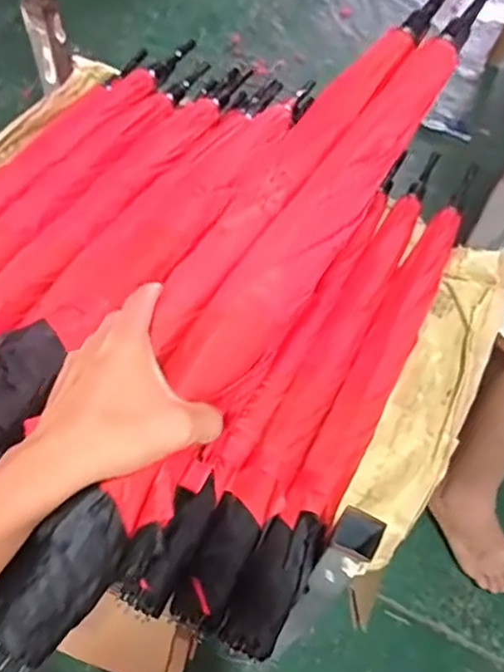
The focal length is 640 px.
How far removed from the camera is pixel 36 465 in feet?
1.116

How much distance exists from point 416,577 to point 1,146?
3.122 feet

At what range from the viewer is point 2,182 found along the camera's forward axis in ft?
2.344

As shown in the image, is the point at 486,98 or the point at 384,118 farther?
the point at 486,98

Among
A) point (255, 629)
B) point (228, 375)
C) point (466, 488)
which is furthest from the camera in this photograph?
point (466, 488)

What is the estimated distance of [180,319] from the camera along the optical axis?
17.78 inches

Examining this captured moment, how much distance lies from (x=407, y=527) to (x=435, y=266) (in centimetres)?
29.4

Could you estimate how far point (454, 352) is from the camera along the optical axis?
727 millimetres

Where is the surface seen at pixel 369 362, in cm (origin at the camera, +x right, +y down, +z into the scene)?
(11.9, 3.0, 66.9)

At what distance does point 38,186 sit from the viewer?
0.714m

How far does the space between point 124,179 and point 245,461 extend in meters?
0.329

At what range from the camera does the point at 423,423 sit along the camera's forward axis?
2.196ft

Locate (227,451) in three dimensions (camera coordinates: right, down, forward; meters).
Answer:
(-0.023, 0.107, 0.575)

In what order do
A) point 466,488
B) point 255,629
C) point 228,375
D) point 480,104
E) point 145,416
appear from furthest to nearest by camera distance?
point 480,104 → point 466,488 → point 255,629 → point 228,375 → point 145,416

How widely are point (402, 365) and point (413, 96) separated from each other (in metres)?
0.263

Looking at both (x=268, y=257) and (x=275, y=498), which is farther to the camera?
(x=275, y=498)

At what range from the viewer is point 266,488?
0.575 m

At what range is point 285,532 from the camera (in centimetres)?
55.0

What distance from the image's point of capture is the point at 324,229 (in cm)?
48.0

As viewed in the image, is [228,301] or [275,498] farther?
[275,498]

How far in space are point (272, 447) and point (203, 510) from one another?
0.327 feet

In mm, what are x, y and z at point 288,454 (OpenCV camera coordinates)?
(34, 114, 601)

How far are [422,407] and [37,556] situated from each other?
0.442 m
